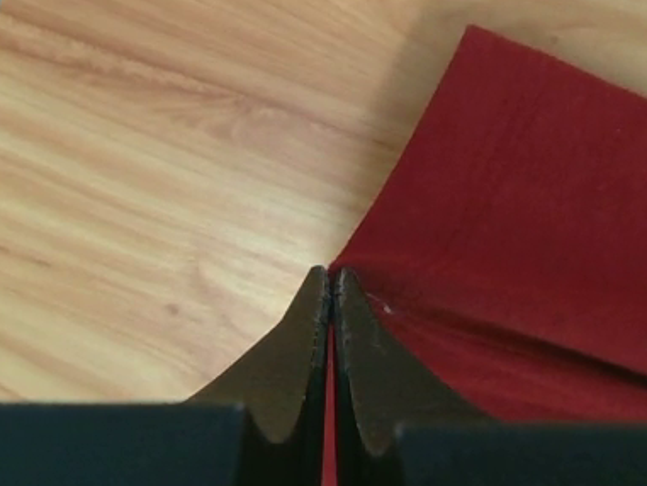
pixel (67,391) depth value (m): 0.22
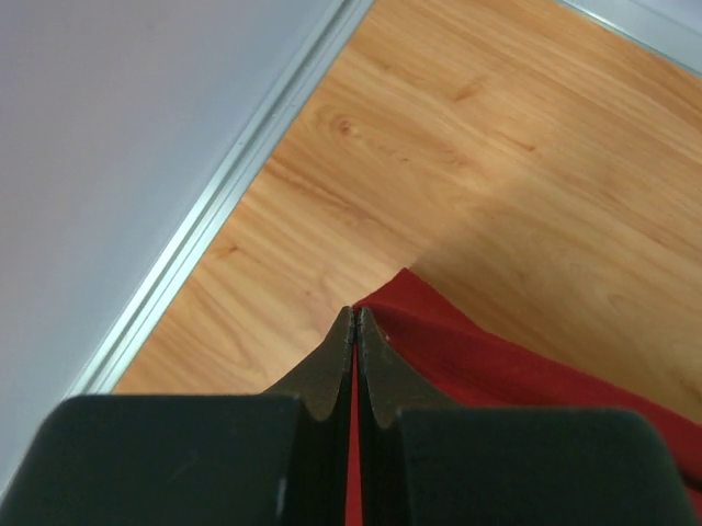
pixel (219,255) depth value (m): 0.33
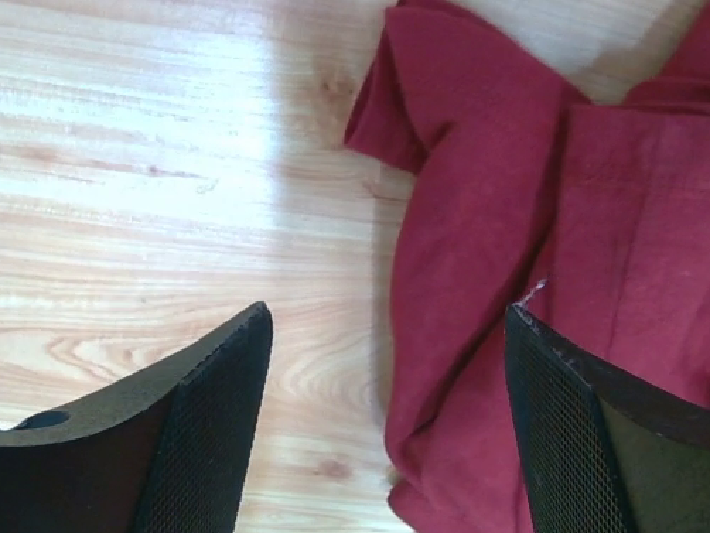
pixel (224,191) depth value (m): 0.20
